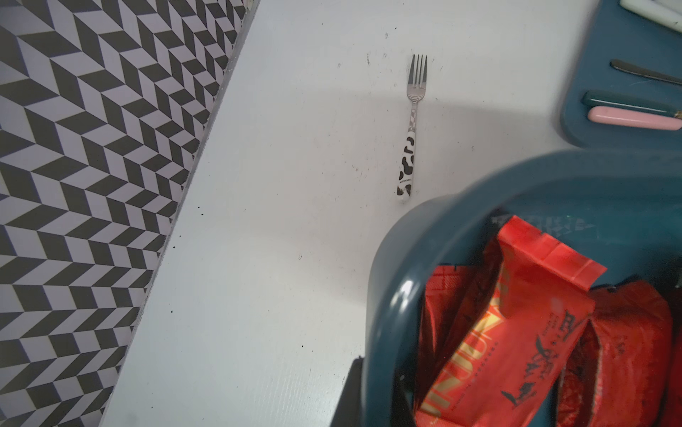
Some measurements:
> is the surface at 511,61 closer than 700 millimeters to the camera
yes
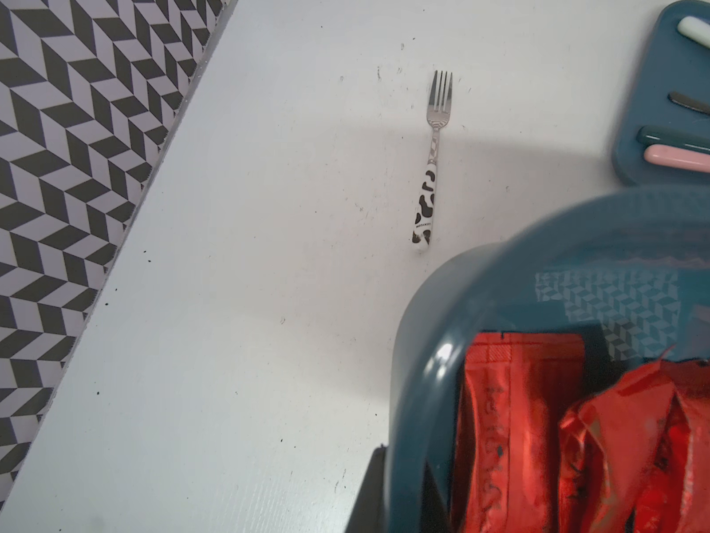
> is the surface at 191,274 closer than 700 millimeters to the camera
yes
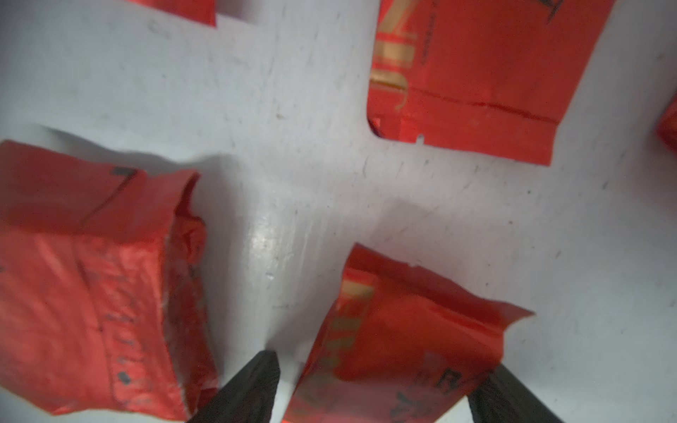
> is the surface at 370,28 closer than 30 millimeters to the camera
no
